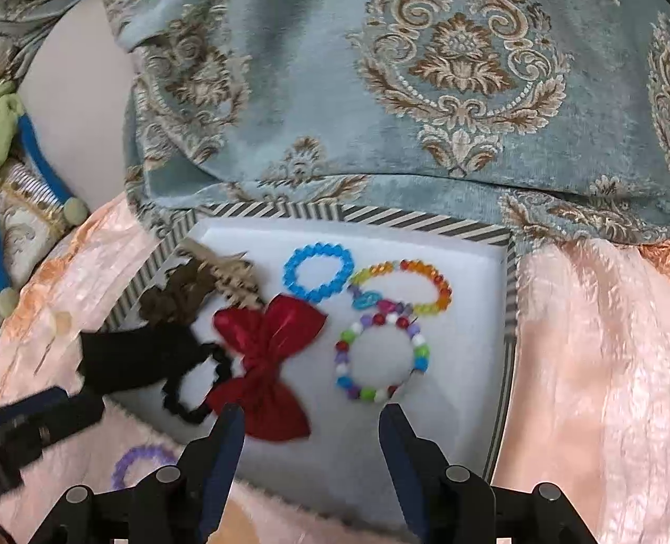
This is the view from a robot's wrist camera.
<question>What's the range from the camera to pixel (362, 543), in centimetres? Round it.</question>
<answer>13 centimetres</answer>
<question>What's the depth of pixel (437, 112) in this frame, in centimetres? Round it.</question>
<answer>28 centimetres</answer>
<question>How far off is pixel (214, 399) from whoever took this picture, in centimetres? Round it.</question>
<answer>18 centimetres</answer>
<question>pixel (429, 160) further than 10 centimetres from cam
Write 1 for yes and 0 for no.</question>
<answer>1</answer>
